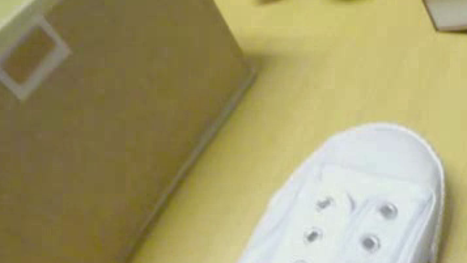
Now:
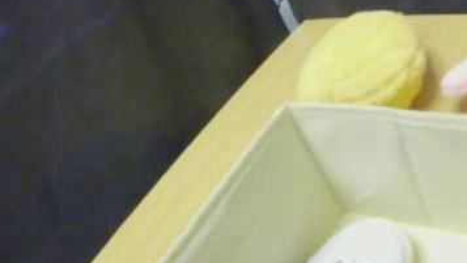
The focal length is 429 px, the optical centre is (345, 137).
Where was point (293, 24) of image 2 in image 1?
out of view
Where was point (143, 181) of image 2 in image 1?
hidden
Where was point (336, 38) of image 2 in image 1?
out of view
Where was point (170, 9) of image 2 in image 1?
out of view
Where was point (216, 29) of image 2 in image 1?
out of view
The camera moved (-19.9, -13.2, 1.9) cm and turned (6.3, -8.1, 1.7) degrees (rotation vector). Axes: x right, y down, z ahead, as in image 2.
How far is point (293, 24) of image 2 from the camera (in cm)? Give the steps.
Same point in image 1: out of view, so can't triangulate
Depth by eye ≈ 95.5 cm
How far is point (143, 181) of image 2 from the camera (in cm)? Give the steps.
Same point in image 1: hidden, so can't triangulate
Depth by eye ≈ 72.8 cm
